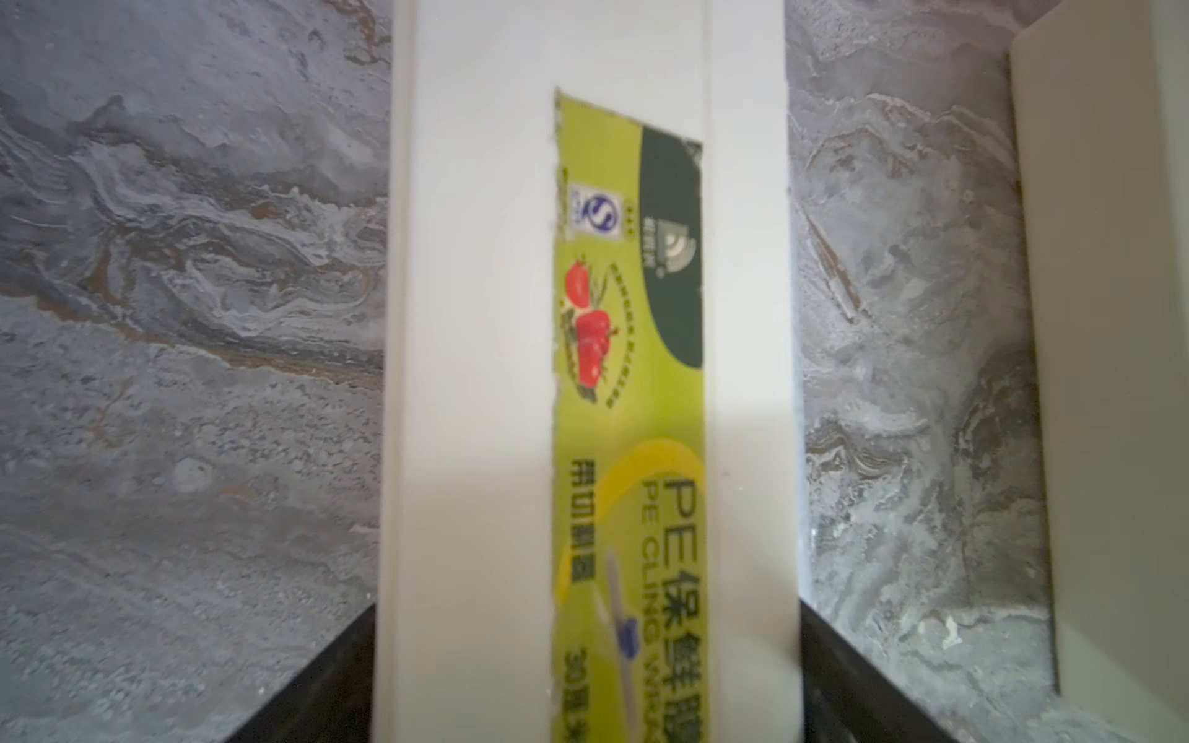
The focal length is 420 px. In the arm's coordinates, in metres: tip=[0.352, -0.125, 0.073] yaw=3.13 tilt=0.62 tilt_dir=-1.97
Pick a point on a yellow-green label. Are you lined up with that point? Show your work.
Yellow-green label: at (629, 434)
Spot straight below the gripper: (584, 616)
Error right in the image ≈ 0.000 m
Error up in the image ≈ 0.040 m
Image right, in the arm's axes = (cos(yaw), sin(yaw)) = (cos(3.13), sin(3.13)) = (-1.000, 0.012)
Image up, in the arm's axes = (-sin(yaw), cos(yaw)) = (-0.012, -1.000)
Move = error right × image right + error up × image up = 0.000 × (-1.000, 0.012) + 0.040 × (-0.012, -1.000) = (0.000, -0.040) m
Goal = tip + move = (0.352, -0.125) + (0.000, -0.040) = (0.352, -0.165) m
Length of the move = √(0.000² + (-0.040)²) = 0.040 m
Lined up (within 0.02 m)? 0.040 ≥ 0.02, so no
